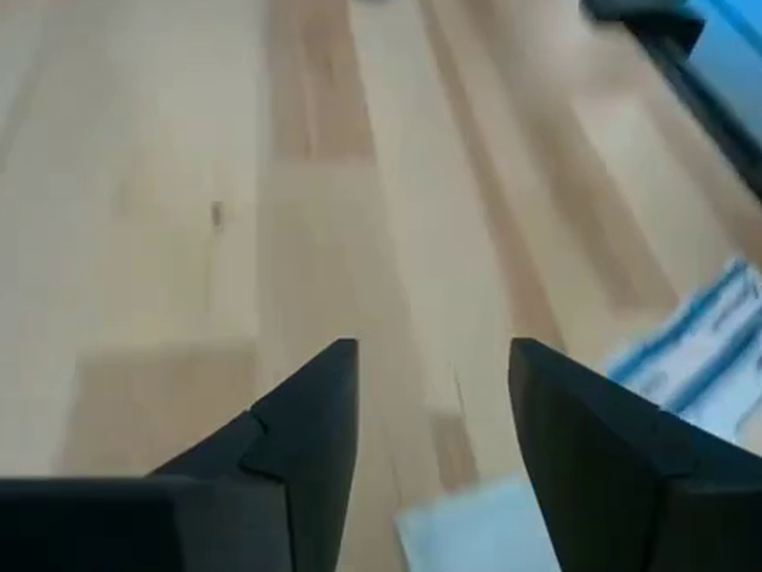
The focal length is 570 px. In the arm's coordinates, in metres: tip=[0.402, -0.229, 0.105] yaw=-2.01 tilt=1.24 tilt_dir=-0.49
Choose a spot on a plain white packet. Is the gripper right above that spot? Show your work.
Plain white packet: at (469, 523)
Going straight down, the gripper lands at: (406, 492)
Gap right in the image: about 0.015 m
Gap up in the image: about -0.006 m
Image right, in the arm's axes = (cos(yaw), sin(yaw)) = (cos(-2.01), sin(-2.01)) = (-0.425, -0.905)
Image up, in the arm's axes = (-sin(yaw), cos(yaw)) = (0.905, -0.425)
Move = gap right * image right + gap up * image up = 0.015 * (-0.425, -0.905) + (-0.006) * (0.905, -0.425) = (-0.012, -0.011) m
Target = tip + move = (0.402, -0.229) + (-0.012, -0.011) = (0.390, -0.240) m
Distance to move = sqrt((-0.012)^2 + (-0.011)^2) = 0.016 m
Lined up (within 0.02 m)? 0.016 < 0.02, so yes
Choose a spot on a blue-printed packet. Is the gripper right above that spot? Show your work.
Blue-printed packet: at (713, 343)
Going straight down, the gripper lands at: (406, 492)
Gap right in the image: about 0.095 m
Gap up in the image: about 0.048 m
Image right, in the arm's axes = (cos(yaw), sin(yaw)) = (cos(-2.01), sin(-2.01)) = (-0.425, -0.905)
Image up, in the arm's axes = (-sin(yaw), cos(yaw)) = (0.905, -0.425)
Move = gap right * image right + gap up * image up = 0.095 * (-0.425, -0.905) + 0.048 * (0.905, -0.425) = (0.003, -0.106) m
Target = tip + move = (0.402, -0.229) + (0.003, -0.106) = (0.405, -0.335) m
Distance to move = sqrt(0.003^2 + (-0.106)^2) = 0.106 m
Lined up (within 0.02 m)? 0.106 >= 0.02, so no
